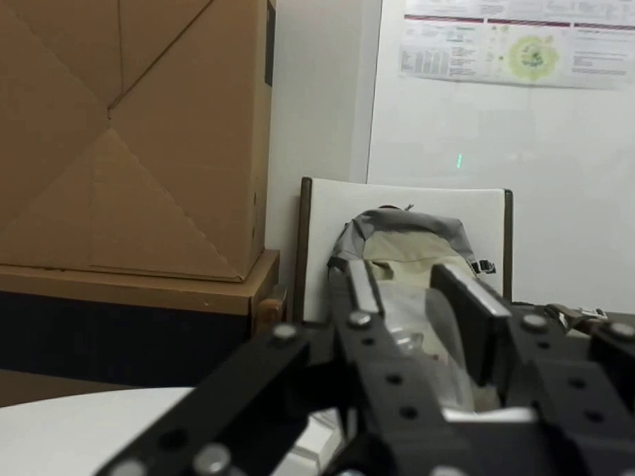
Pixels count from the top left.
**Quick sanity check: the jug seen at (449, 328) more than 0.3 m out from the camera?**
no

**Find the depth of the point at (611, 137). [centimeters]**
186.5 cm

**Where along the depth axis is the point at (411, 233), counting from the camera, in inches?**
42.7 in

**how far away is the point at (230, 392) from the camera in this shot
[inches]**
3.9 in

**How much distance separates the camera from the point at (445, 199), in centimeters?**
115.1 cm

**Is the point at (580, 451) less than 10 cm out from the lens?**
yes

